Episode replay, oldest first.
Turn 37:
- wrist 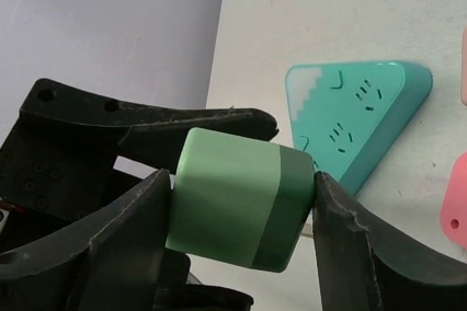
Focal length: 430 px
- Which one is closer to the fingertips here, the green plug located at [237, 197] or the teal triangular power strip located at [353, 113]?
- the green plug
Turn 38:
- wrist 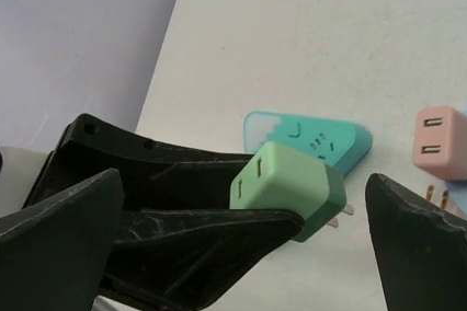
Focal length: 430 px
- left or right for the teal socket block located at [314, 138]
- right
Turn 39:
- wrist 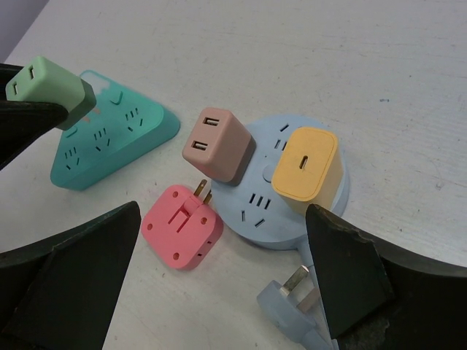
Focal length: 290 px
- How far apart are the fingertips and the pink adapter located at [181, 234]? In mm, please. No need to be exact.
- 96 mm
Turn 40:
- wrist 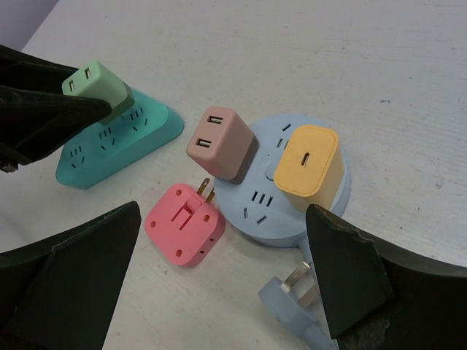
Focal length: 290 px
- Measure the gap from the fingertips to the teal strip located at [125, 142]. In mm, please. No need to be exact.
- 183 mm
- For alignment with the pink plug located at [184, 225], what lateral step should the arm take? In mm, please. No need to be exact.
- left: 36 mm
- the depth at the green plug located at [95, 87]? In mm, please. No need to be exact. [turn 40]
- 233 mm
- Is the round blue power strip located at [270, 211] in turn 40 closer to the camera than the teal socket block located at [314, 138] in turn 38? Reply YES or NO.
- YES
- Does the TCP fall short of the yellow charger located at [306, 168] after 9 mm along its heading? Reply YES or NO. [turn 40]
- YES
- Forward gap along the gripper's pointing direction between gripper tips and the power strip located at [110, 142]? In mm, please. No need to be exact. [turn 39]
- 129 mm
